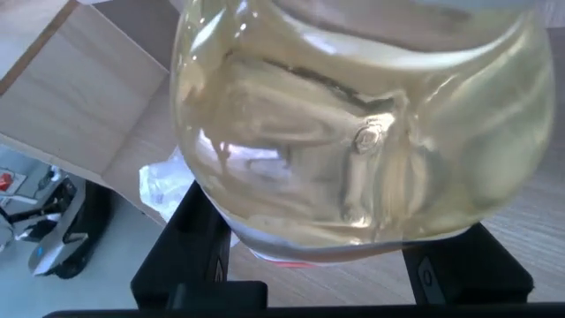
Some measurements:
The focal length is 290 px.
how far away is the spot at (125, 64) from the camera in this shot
0.700 m
Depth to the spot at (131, 69), please.
0.713 m
Has the spot at (25, 139) got more than 1 m of space between it and the camera?
no
Which object has the greater depth, the spot at (80, 98) or the spot at (516, 217)?
the spot at (80, 98)
How much distance separates the camera from the spot at (33, 76)?
0.584 m
How far into the scene is the spot at (73, 65), counting from the camera?
0.627 m
